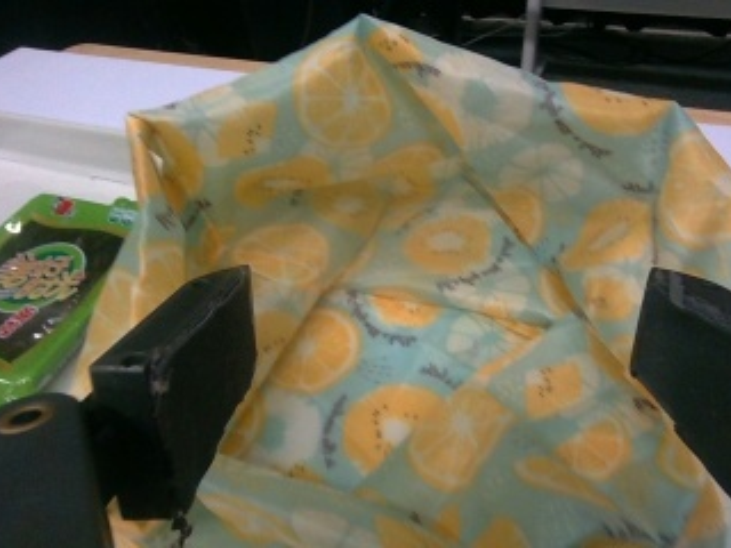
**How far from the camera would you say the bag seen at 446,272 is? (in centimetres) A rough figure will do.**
26 centimetres

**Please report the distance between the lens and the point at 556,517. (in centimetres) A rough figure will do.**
15 centimetres

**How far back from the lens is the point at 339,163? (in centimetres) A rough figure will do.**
24 centimetres

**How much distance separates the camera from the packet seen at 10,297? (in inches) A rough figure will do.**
11 inches

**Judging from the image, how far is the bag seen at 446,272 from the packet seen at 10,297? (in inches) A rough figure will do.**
9 inches

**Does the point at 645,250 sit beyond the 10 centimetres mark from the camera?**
yes

